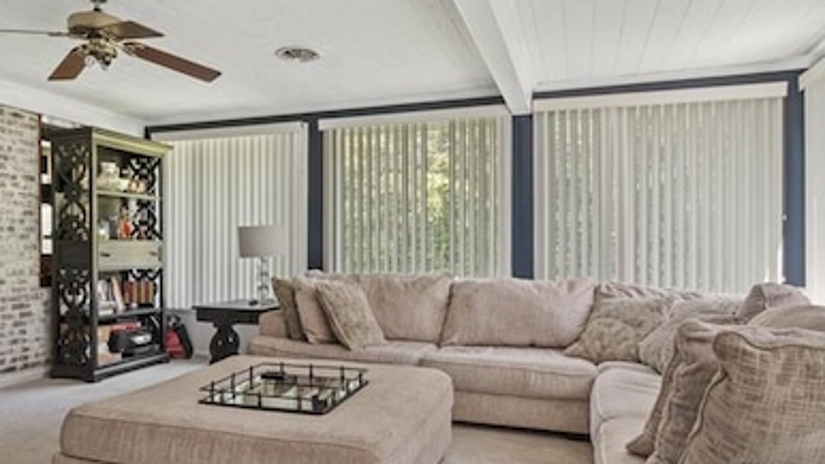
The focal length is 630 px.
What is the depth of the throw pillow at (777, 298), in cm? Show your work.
Edge pixels: (736, 319), (808, 296)
Actual size ~ 38.1 cm
Size in pixels = sqrt((808 - 736)**2 + (319 - 296)**2) = 76 px
Depth = focal length * actual size / size in pixels = 630 * 38.1 / 76 = 315.8 cm
